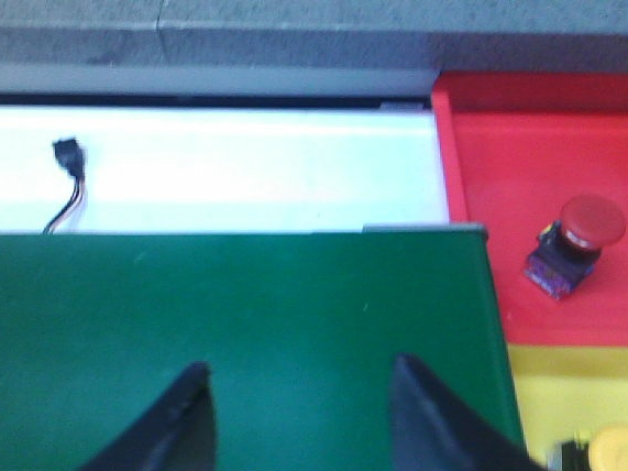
Question: offset fingertips→the yellow button near (619, 448), gripper frame, all three axes
A: left 153 millimeters, then up 112 millimeters, then forward 118 millimeters
B: right 153 millimeters, then up 112 millimeters, then forward 118 millimeters
C: right 153 millimeters, then down 112 millimeters, then forward 118 millimeters
D: left 153 millimeters, then down 112 millimeters, then forward 118 millimeters
Answer: C: right 153 millimeters, then down 112 millimeters, then forward 118 millimeters

Question: How far ahead, along the approach direction, is the red button near (592, 220) from the gripper fingers?
A: 460 millimeters
B: 51 millimeters
C: 106 millimeters
D: 221 millimeters
Answer: D: 221 millimeters

Question: How far must the end effector move forward until its tips are level with the red plastic tray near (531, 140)?
A: 373 millimeters
B: 701 millimeters
Answer: A: 373 millimeters

Question: Which way should I jog the tool to line it up with the red button near (592, 220), left or right?
A: right
B: left
Answer: A: right

Question: Left or right of the gripper: the red plastic tray?
A: left
B: right
Answer: B: right

